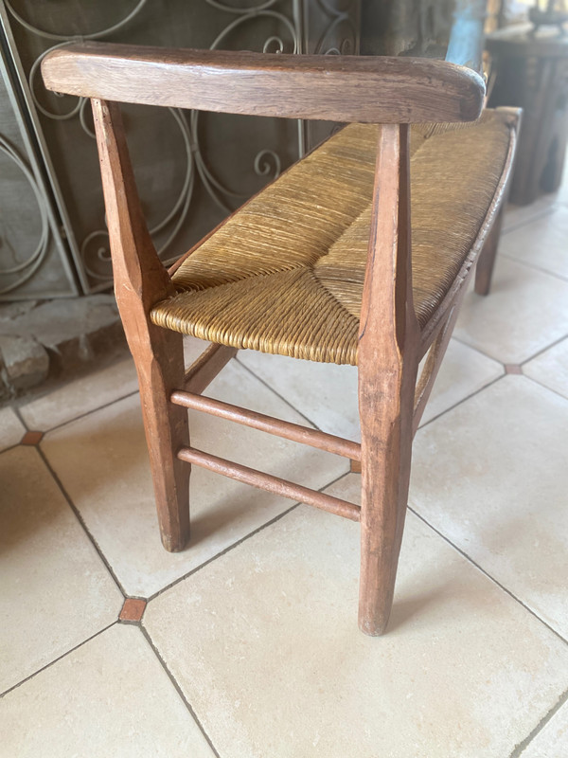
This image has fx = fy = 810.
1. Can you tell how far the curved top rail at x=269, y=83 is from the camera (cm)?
~75.4 centimeters
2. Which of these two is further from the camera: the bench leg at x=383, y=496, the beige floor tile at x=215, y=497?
the beige floor tile
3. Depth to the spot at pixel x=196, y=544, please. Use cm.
~127.6 centimeters
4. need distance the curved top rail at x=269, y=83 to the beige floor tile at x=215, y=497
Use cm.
~77.2 centimeters
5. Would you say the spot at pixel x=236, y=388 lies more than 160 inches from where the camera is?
no
